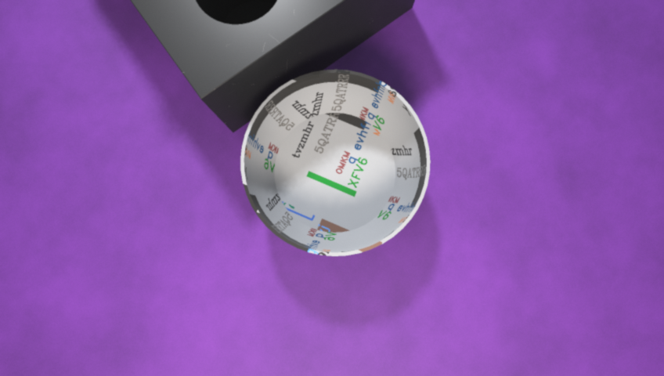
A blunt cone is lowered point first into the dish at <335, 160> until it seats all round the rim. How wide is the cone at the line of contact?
11.0cm
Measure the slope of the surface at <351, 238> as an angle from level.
67°
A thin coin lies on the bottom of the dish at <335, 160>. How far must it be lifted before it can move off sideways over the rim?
4.2cm
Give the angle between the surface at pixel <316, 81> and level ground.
84°
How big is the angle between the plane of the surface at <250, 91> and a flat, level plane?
90°
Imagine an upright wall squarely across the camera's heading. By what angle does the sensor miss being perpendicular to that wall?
7°
